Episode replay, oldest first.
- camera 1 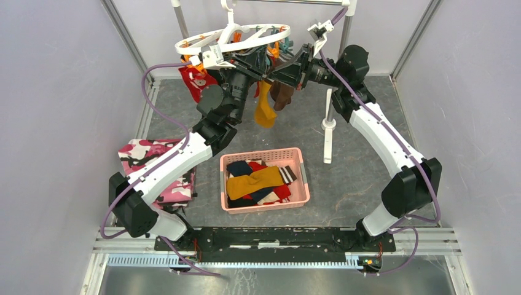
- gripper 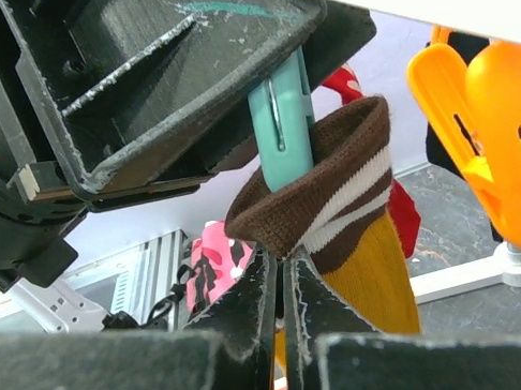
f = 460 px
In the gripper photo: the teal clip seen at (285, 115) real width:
1.6 centimeters.
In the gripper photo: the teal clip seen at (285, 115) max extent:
2.9 centimeters.
